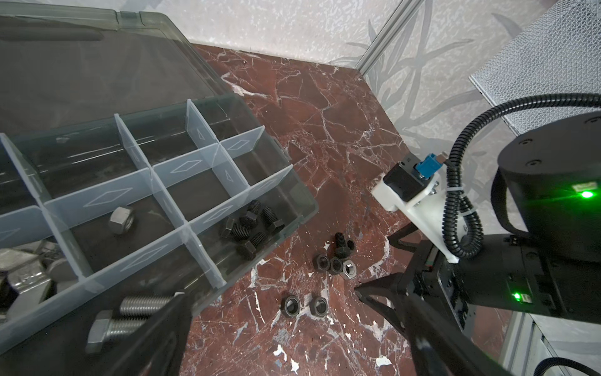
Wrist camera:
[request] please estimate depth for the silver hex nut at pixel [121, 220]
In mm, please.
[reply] 197 mm
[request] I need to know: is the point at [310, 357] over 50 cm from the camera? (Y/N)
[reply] N
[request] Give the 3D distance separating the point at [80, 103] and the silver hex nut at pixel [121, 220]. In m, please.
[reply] 0.157 m
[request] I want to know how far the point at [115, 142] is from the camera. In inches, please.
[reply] 9.2 in
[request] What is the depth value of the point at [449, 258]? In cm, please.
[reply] 17.8 cm
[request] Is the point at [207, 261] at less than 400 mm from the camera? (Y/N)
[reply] Y
